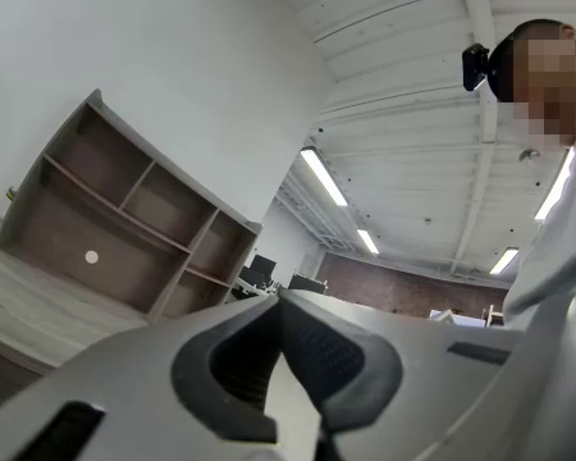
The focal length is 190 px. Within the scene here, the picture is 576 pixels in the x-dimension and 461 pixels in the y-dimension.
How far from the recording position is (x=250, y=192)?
1027 millimetres

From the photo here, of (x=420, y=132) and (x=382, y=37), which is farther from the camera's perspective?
(x=420, y=132)

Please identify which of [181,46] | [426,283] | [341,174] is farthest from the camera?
[426,283]

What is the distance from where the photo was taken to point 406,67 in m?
1.123

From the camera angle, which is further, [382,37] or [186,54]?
[382,37]

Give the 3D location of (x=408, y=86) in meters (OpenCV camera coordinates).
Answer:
(1.097, -1.194, 1.274)

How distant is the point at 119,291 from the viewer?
60.9 centimetres

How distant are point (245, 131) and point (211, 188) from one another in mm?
365

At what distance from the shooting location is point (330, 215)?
4718 millimetres

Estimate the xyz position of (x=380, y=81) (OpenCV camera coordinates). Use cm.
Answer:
(87.0, -128.0, 134.5)

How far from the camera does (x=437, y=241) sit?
11.698 feet

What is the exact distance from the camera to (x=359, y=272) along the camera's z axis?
21.108 ft

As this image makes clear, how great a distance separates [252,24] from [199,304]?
1.624 metres

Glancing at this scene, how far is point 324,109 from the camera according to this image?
1.896 m

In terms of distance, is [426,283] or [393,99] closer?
[393,99]

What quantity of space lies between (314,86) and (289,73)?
0.296m

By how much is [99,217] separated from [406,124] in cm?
245.7

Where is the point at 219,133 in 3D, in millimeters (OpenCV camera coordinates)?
(-326, -464, 816)

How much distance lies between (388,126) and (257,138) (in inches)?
62.76

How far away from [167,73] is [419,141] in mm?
2319

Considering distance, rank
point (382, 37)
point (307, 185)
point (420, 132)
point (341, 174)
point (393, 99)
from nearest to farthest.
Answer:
point (382, 37)
point (393, 99)
point (420, 132)
point (341, 174)
point (307, 185)

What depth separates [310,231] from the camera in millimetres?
5990

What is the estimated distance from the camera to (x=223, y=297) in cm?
86.1
